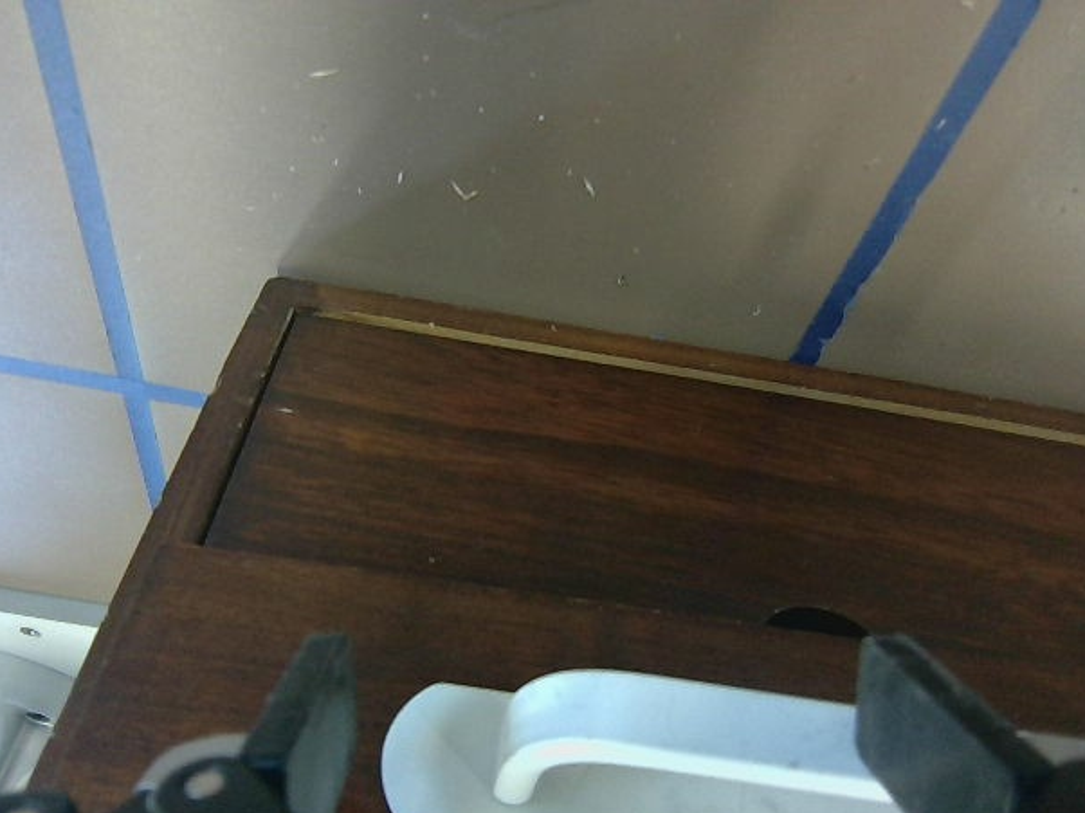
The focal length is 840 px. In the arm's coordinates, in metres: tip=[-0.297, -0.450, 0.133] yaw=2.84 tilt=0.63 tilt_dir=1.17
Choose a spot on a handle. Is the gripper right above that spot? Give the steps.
Handle: at (611, 723)
Where the gripper would land: (604, 635)
Offset right in the picture ≈ 0.001 m
Offset up in the picture ≈ 0.003 m
Picture right, in the arm's axes = (cos(yaw), sin(yaw)) = (cos(2.84), sin(2.84)) = (-0.955, 0.297)
Picture up, in the arm's axes = (-sin(yaw), cos(yaw)) = (-0.297, -0.955)
Move = offset right * picture right + offset up * picture up = 0.001 * (-0.955, 0.297) + 0.003 * (-0.297, -0.955) = (-0.002, -0.003) m
New position = tip + move = (-0.297, -0.450) + (-0.002, -0.003) = (-0.299, -0.453) m
Distance to move = sqrt((-0.002)^2 + (-0.003)^2) = 0.004 m
Lined up (within 0.02 m)? 0.004 < 0.02, so yes
